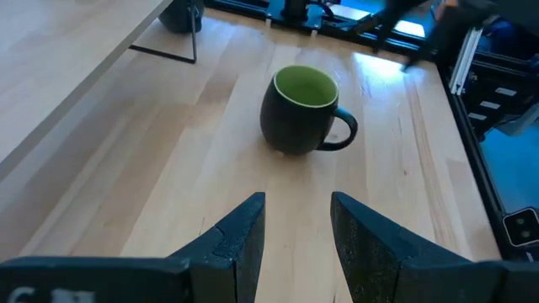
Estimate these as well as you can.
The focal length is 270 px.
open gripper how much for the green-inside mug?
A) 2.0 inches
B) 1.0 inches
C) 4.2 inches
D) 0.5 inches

C)

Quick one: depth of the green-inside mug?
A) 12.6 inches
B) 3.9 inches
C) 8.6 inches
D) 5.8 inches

A)

